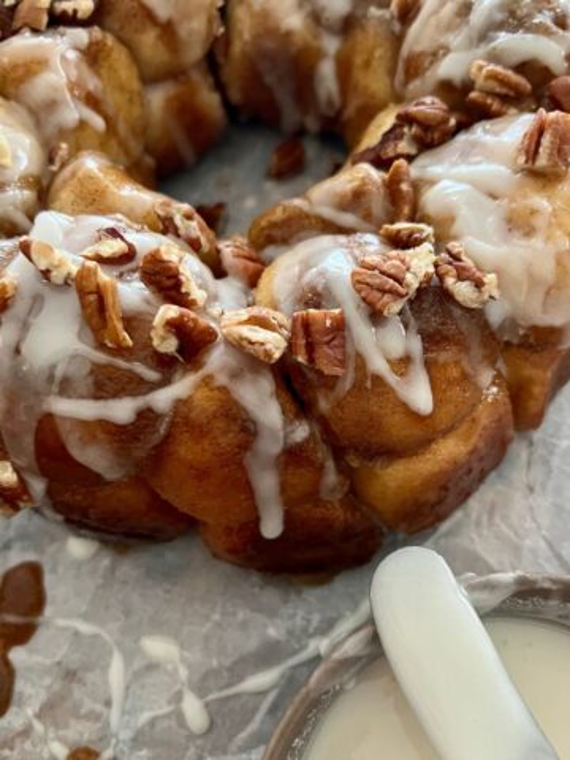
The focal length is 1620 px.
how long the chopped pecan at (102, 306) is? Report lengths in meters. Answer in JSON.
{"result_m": 0.020}
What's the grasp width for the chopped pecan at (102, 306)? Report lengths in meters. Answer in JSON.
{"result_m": 0.009}
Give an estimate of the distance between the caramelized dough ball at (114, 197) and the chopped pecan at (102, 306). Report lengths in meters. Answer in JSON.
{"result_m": 0.043}
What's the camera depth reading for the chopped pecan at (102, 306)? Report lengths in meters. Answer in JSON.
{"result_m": 0.359}
